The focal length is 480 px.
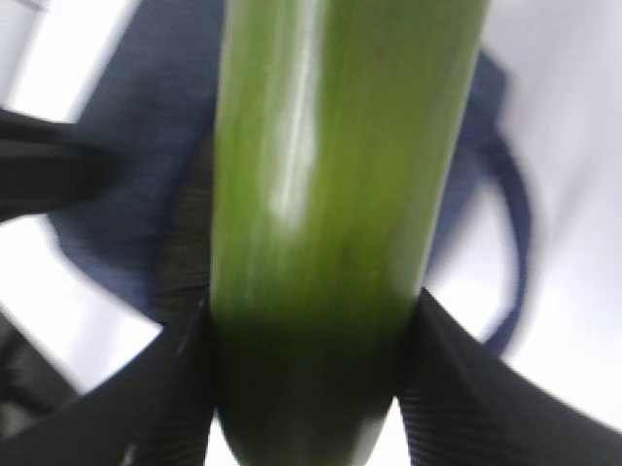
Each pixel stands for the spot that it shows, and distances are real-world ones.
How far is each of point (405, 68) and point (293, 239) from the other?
3.4 cm

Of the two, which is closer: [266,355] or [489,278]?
[266,355]

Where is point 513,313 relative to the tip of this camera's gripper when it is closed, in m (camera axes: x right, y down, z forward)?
(0.128, 0.037, 0.184)

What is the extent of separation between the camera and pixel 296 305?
0.288 feet

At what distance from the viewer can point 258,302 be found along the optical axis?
9.0 centimetres

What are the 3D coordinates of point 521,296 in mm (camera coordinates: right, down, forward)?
(132, 52, 304)

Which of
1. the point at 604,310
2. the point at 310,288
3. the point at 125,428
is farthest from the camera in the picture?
the point at 604,310

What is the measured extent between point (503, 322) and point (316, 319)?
25.5 cm

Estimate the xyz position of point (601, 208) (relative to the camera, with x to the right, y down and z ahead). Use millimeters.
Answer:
(173, -4, 289)

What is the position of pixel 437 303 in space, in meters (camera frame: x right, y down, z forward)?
(0.027, 0.019, 0.104)

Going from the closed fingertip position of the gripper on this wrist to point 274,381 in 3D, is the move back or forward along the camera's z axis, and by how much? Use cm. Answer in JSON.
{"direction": "back", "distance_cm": 2.6}

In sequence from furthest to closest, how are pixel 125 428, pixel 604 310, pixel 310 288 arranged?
1. pixel 604 310
2. pixel 310 288
3. pixel 125 428

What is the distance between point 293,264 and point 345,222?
12mm

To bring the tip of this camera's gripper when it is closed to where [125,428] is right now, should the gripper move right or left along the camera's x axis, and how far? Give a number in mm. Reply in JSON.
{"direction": "left", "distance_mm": 23}

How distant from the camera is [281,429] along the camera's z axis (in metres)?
0.10

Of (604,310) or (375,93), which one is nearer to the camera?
(375,93)

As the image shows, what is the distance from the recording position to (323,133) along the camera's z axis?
0.253 feet

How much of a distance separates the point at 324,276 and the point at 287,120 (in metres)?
0.03

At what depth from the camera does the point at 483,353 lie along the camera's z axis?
0.09 m

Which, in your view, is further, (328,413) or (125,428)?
(328,413)

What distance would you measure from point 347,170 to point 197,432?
0.180 ft

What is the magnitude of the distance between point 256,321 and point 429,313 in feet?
0.12

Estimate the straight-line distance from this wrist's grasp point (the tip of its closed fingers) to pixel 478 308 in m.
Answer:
0.23

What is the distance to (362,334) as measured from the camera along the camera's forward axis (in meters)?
0.09

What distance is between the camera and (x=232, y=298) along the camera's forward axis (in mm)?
93

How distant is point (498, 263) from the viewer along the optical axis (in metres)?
0.31

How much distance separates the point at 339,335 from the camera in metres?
0.09
